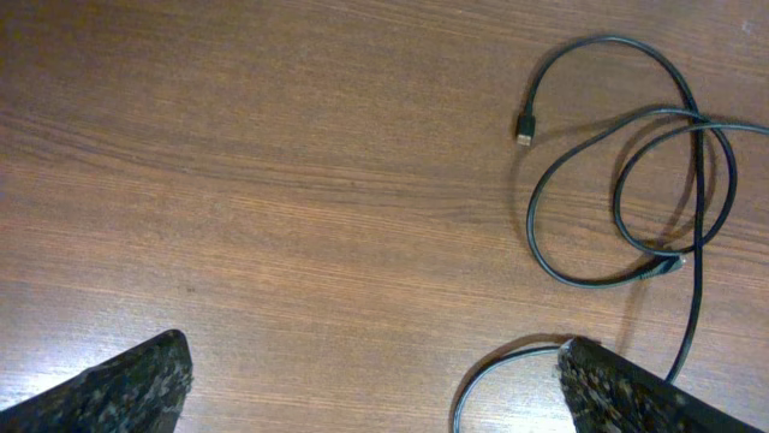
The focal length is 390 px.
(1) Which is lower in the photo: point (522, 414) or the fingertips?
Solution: In the photo, point (522, 414) appears lower than the fingertips.
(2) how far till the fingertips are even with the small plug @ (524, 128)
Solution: Something like 277 millimeters.
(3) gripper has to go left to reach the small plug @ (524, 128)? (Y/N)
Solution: N.
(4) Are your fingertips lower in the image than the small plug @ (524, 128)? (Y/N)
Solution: Y.
